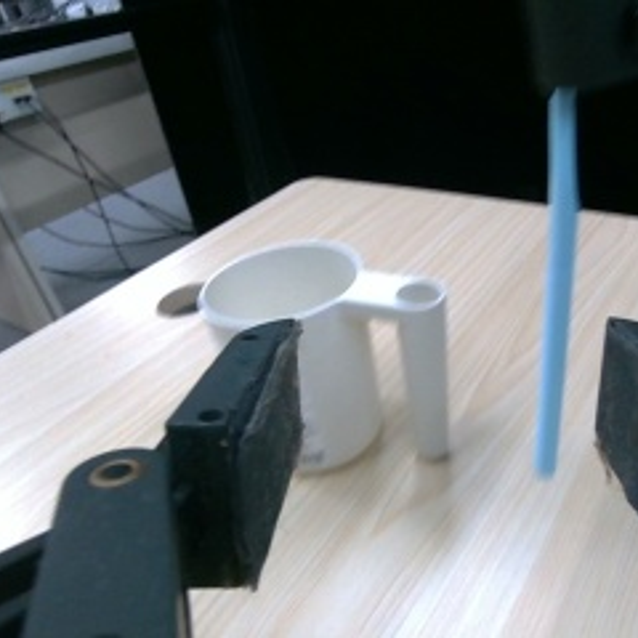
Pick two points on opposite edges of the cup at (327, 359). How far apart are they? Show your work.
Physical span ≈ 11.3 cm
Endpoints: (315, 239), (338, 464)
Span in the image = √((338 - 315)² + (464 - 239)²) = 226 px
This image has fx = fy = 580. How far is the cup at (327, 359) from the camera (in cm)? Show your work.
Distance = focal length · physical span / span in the image = 580 · 11.3 / 226 = 29.0 cm
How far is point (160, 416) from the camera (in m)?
0.346
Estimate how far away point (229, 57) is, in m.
1.246
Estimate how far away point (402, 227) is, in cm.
51.9
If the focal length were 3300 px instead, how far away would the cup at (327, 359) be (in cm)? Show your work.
Distance = focal length · physical span / span in the image = 3300 · 11.3 / 226 = 165.0 cm
